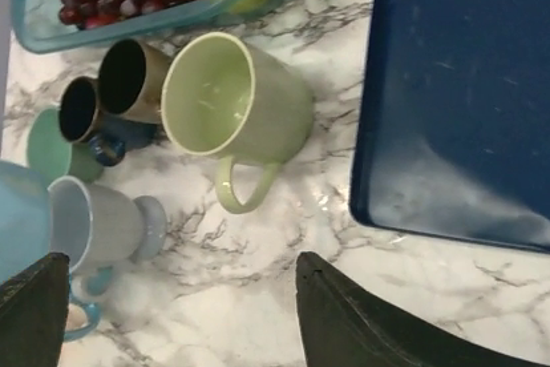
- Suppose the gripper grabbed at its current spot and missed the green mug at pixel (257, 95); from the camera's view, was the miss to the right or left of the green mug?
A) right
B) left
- B
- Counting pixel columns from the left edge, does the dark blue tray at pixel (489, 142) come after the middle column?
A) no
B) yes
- B
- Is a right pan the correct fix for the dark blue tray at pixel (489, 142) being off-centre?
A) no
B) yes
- B
